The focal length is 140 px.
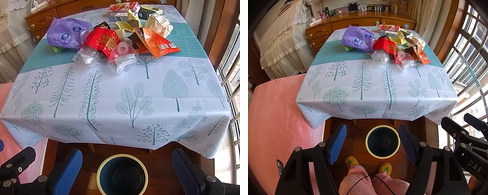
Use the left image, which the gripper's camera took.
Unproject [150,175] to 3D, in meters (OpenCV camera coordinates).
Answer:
(0.190, 0.487, 0.758)

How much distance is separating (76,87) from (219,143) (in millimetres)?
423

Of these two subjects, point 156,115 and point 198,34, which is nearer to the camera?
point 156,115

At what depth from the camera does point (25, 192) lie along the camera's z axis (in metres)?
0.056

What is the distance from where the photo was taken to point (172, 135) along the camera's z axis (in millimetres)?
322

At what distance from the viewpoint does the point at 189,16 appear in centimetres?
62.8

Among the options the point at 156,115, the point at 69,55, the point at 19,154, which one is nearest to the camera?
the point at 19,154

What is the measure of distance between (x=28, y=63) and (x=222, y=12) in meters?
0.894

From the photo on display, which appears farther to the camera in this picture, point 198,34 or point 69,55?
point 198,34

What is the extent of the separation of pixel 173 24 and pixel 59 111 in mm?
501

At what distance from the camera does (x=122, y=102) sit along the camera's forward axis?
289 millimetres

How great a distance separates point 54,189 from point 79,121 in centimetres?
23.2

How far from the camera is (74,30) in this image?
1.228 ft

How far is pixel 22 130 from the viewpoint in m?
0.391

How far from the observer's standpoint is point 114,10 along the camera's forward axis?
504mm

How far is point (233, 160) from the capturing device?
0.432 metres

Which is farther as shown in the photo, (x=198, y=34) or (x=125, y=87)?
(x=198, y=34)

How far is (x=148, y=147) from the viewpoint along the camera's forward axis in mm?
400

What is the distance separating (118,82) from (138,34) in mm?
133

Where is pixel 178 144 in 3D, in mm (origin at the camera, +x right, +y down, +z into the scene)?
(404, 319, 854)

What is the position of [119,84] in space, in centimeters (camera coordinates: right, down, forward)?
(-0.1, -3.1, 31.9)

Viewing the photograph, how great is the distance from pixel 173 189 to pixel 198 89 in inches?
28.95

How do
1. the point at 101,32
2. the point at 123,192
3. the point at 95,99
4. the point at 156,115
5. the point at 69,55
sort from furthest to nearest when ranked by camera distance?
the point at 123,192 > the point at 69,55 > the point at 101,32 > the point at 95,99 > the point at 156,115
